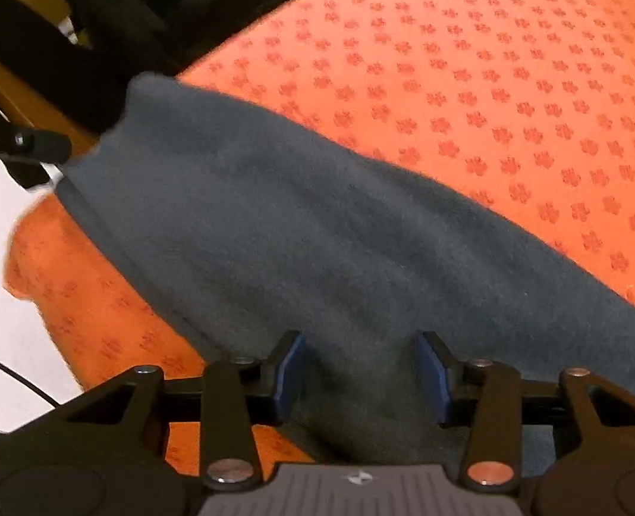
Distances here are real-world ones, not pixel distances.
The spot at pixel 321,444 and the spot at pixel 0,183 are 182 cm apart.
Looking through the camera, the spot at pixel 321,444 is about 15 cm away.
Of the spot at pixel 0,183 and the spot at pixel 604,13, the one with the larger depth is the spot at pixel 0,183.
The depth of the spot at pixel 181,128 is 24 cm.
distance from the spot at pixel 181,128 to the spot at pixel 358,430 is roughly 19 cm
